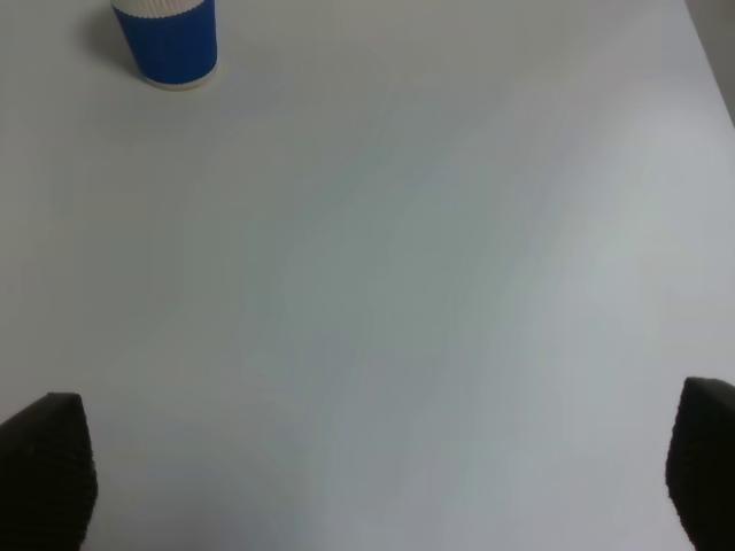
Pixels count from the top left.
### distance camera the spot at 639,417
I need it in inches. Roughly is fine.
15

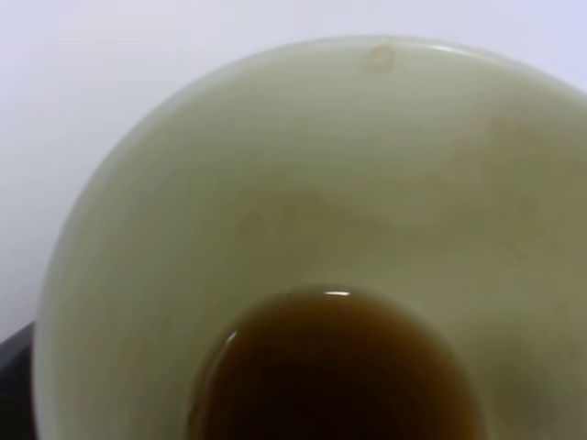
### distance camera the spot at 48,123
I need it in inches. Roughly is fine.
7

